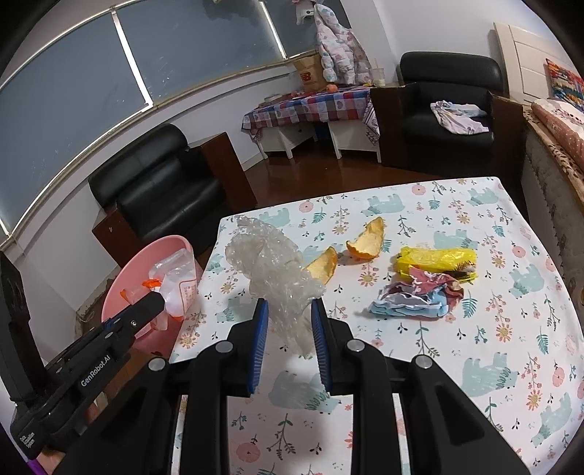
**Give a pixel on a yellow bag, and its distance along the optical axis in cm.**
x=434, y=258, 19.8 centimeters

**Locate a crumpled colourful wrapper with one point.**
x=416, y=296

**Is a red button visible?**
no

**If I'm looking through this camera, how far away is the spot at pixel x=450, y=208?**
Estimated at 26.4 centimeters.

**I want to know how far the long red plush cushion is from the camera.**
I can't answer that: there isn't a long red plush cushion in the photo.

